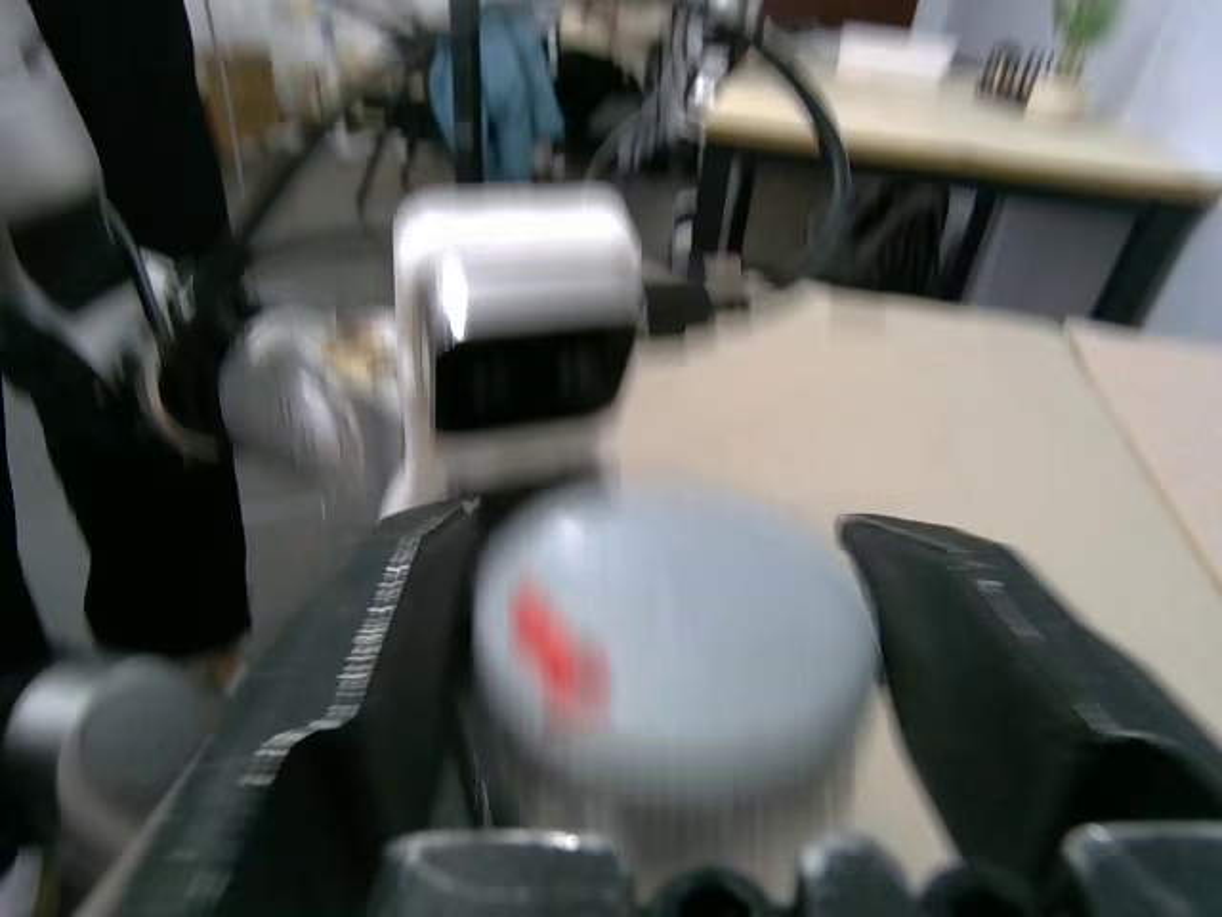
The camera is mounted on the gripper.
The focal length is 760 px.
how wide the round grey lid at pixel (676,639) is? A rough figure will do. roughly 4 centimetres
